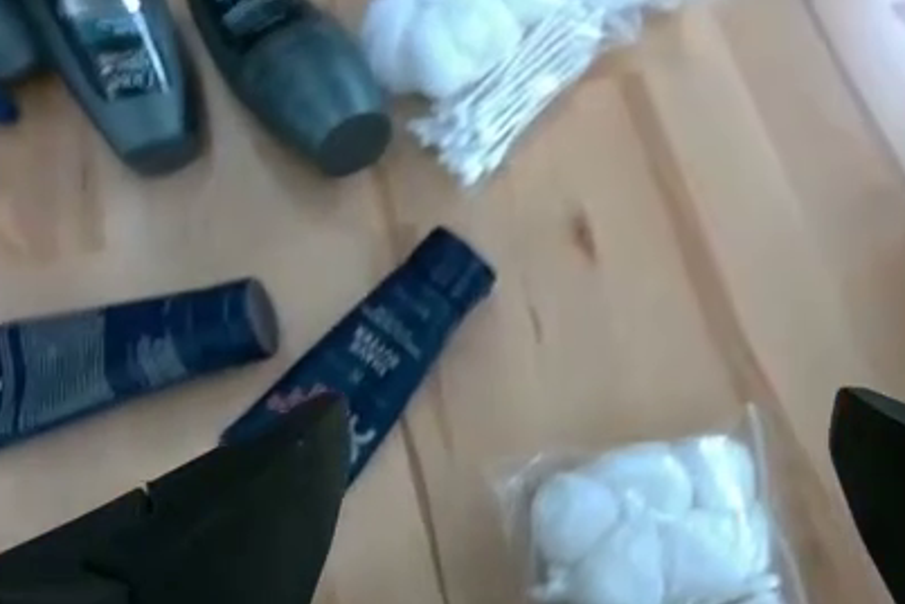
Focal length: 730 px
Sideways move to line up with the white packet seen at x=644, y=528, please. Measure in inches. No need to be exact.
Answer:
right: 1 in
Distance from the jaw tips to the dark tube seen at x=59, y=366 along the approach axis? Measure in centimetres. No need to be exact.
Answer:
around 12 cm
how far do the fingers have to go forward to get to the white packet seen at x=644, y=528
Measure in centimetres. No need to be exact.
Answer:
around 9 cm
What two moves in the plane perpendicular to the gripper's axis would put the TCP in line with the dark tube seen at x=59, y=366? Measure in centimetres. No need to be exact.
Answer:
left: 17 cm, down: 5 cm
